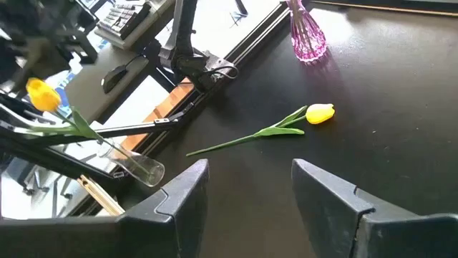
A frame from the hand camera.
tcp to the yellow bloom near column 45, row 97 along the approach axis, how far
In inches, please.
Something like 8.6 inches.

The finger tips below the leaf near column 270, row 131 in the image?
Yes.

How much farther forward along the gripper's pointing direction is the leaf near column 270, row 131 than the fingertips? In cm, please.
33.0 centimetres or so.

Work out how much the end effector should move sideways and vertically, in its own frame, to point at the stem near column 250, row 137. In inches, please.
Move the gripper 1.0 inches to the right and 5.0 inches down.

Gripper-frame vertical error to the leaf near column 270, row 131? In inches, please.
For the arm to point straight at the leaf near column 270, row 131, its up/down shift in the gripper frame is 4.2 inches down.

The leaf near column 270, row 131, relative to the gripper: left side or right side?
Confirmed: right.

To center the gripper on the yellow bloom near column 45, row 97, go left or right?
It's left for the yellow bloom near column 45, row 97.

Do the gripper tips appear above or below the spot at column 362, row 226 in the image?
The gripper tips appear above the spot at column 362, row 226 in the image.

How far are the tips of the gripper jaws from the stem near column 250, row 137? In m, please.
The gap is 0.370 metres.

